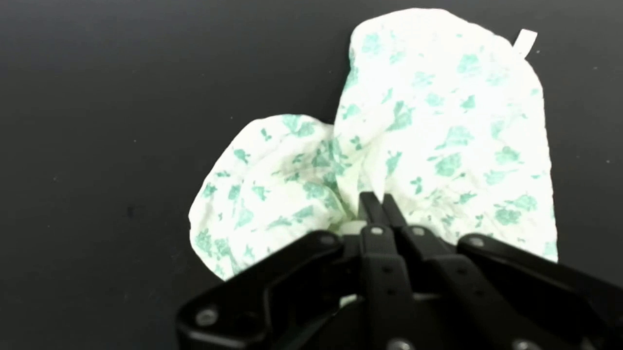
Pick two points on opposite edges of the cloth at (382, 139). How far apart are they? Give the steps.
True span ≈ 18.1 cm
Edges: (226, 148), (545, 131)
Span in the image = √((545 - 226)² + (148 - 131)²) = 319 px
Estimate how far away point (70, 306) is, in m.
0.28
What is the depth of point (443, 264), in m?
0.10
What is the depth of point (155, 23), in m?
0.20
